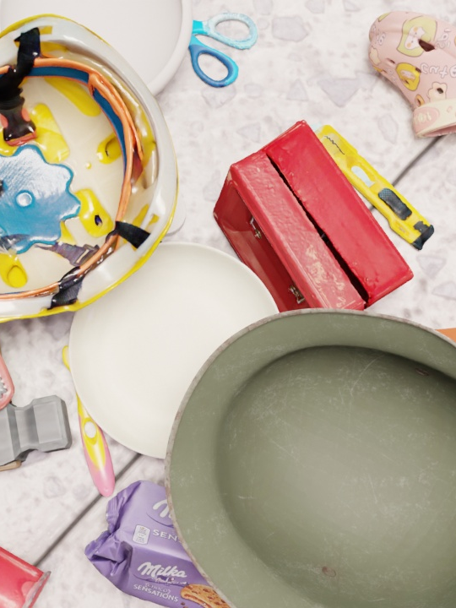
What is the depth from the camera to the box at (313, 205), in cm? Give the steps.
Opposite edges: (253, 153), (364, 309)
True size parallel to the image plane ≈ 15.9 cm
Size in pixels = √((364 - 253)² + (309 - 153)²) = 191 px
Focal length ≈ 770 px
Depth = focal length × true size / size in pixels = 770 × 15.9 / 191 = 64.1 cm
